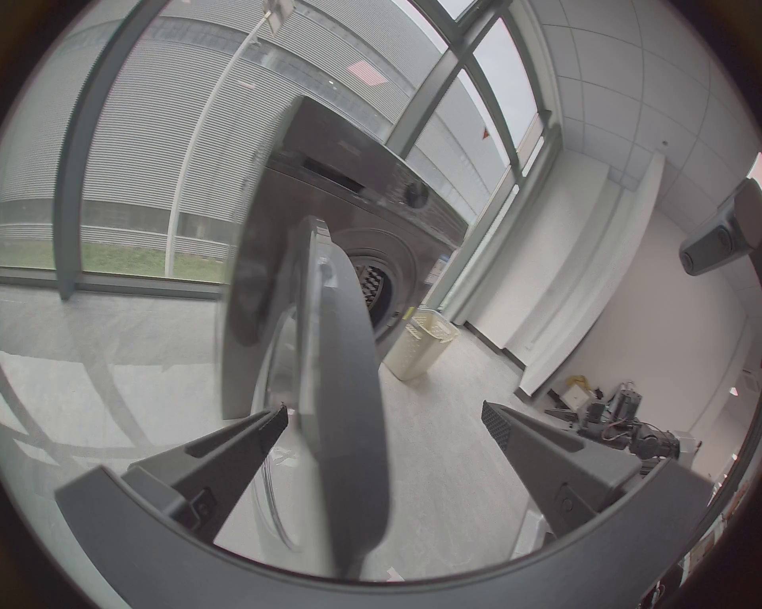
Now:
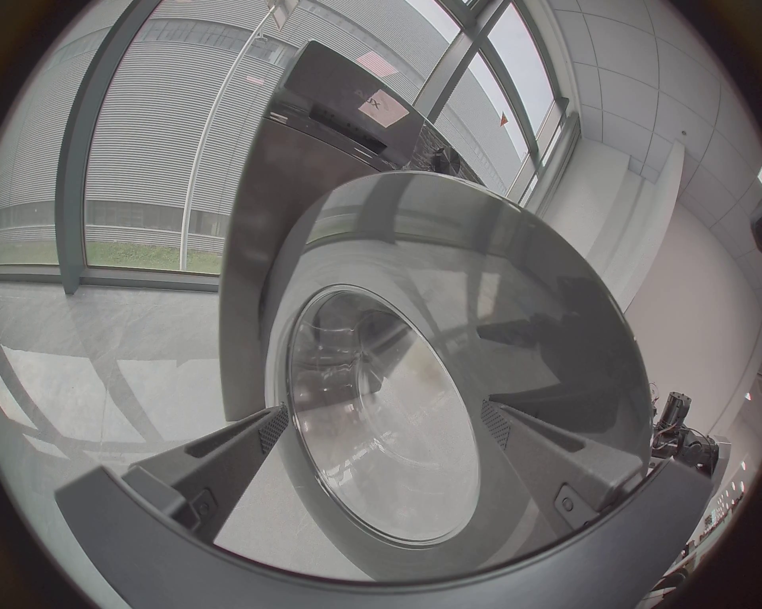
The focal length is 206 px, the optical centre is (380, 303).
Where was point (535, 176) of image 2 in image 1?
[515, 186]
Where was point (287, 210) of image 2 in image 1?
[282, 242]
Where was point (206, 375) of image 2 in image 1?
[202, 379]
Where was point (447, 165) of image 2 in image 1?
[417, 198]
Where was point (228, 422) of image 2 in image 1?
[226, 423]
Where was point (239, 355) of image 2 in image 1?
[239, 360]
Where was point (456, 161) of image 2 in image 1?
[424, 194]
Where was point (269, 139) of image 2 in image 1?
[268, 186]
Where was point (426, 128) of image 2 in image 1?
[399, 167]
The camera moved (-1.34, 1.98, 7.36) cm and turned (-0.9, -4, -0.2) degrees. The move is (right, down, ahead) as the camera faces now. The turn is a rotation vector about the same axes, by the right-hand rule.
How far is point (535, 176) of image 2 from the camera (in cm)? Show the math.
Same point in image 1: (515, 186)
Lens distortion: too large to triangulate
Estimated depth ≈ 168.7 cm
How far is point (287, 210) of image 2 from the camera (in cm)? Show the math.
Same point in image 1: (282, 242)
Lens distortion: too large to triangulate
Estimated depth ≈ 25.3 cm
